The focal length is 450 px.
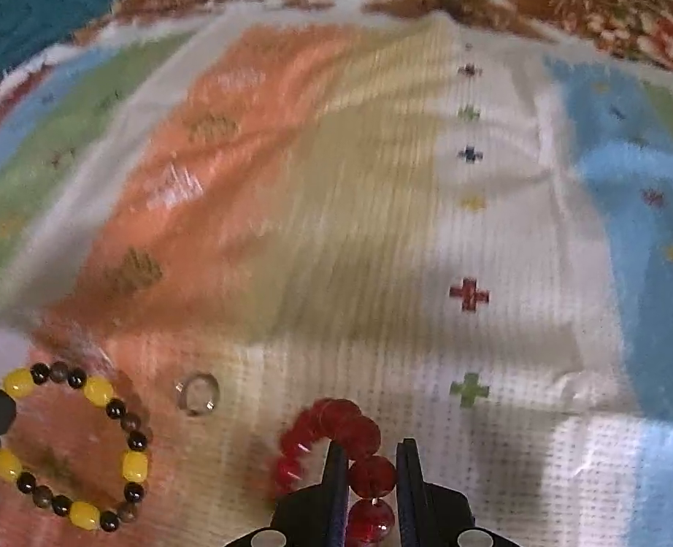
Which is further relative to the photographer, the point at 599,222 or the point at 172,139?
the point at 172,139

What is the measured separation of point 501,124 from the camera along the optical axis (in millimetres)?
306

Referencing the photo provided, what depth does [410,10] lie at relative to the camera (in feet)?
1.533

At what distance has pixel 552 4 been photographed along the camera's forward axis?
479 millimetres

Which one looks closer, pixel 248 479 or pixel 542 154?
pixel 248 479

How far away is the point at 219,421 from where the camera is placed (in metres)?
0.187

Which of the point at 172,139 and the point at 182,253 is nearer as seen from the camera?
the point at 182,253

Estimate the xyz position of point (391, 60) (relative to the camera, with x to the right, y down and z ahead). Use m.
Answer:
(0.043, -0.189, 0.363)

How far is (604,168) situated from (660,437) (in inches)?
7.94

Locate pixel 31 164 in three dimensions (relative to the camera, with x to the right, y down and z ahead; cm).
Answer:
(-27.7, -11.1, 33.3)

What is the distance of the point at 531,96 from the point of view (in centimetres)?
33.4

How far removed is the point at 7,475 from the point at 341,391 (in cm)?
14.7

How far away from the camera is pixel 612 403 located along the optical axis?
0.167 m

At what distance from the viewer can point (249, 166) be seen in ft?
0.950

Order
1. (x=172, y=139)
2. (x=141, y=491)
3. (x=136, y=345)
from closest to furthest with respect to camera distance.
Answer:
(x=141, y=491) → (x=136, y=345) → (x=172, y=139)

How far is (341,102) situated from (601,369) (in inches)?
10.26

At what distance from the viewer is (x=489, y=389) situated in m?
0.179

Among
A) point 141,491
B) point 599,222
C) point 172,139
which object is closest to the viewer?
point 141,491

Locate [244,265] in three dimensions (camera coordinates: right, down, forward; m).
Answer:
(-0.049, -0.005, 0.236)

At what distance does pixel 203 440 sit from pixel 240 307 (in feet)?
0.217

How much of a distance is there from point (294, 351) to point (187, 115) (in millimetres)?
239

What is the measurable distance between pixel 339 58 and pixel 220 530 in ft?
1.224

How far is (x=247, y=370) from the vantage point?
0.197 meters
